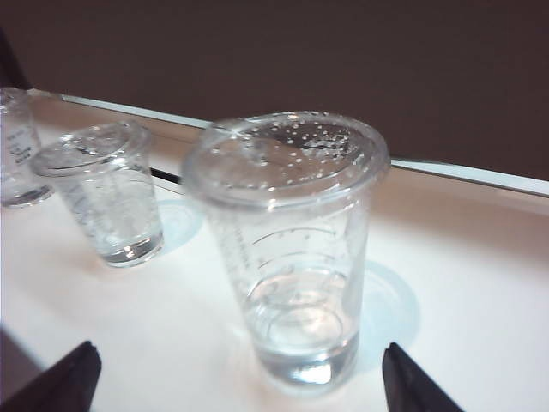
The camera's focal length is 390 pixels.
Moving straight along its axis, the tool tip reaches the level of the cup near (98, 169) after 0.198 m.
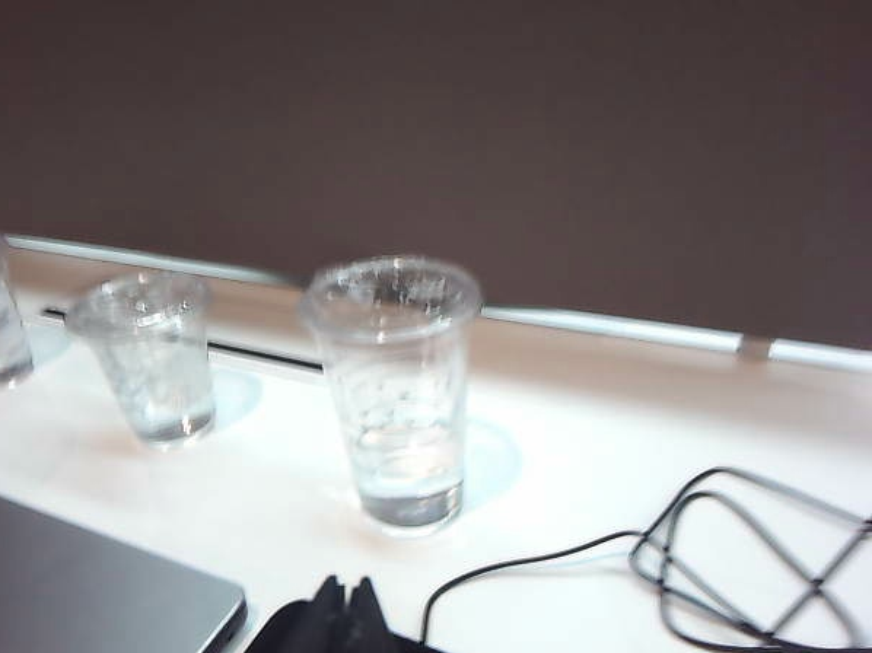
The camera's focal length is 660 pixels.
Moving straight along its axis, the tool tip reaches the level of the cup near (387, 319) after 0.226 m.
